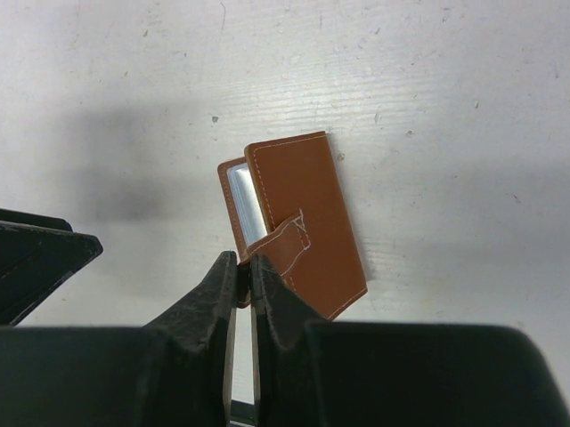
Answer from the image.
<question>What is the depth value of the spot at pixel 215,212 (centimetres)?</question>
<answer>About 28.8 cm from the camera.</answer>
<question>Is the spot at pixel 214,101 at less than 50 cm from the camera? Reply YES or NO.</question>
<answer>YES</answer>
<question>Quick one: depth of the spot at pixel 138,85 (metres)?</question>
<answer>It's roughly 0.291 m from the lens.</answer>
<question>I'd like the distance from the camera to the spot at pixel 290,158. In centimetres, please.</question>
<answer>Looks like 21.3 cm.</answer>
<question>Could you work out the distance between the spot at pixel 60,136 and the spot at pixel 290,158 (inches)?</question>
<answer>Roughly 9.1 in.</answer>
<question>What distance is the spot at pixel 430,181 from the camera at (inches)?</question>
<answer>Maybe 9.5 in.</answer>
